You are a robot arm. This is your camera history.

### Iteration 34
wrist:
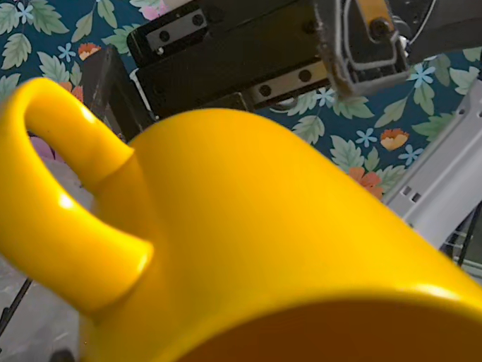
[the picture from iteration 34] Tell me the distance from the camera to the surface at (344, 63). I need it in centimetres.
about 17.7 cm

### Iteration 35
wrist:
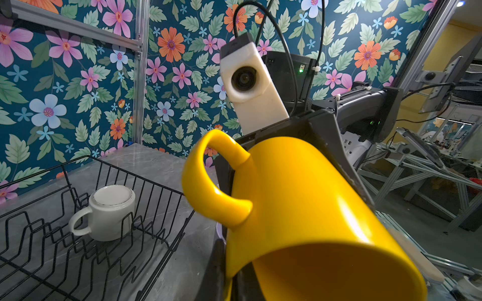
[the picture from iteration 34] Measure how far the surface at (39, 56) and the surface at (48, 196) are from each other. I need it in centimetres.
about 75.1 cm
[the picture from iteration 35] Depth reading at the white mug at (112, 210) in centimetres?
about 34.0 cm
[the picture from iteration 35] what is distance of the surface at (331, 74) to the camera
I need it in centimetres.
about 64.7 cm
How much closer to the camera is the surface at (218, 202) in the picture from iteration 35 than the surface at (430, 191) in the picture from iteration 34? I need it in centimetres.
42.8 cm
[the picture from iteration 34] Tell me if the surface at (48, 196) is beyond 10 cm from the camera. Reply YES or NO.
NO
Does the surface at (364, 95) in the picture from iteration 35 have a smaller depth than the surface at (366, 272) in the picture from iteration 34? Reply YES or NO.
NO
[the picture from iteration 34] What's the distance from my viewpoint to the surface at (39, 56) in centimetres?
about 73.0 cm
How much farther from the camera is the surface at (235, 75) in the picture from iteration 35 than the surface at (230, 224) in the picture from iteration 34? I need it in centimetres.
5.7 cm
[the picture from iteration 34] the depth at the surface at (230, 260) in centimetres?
about 7.6 cm
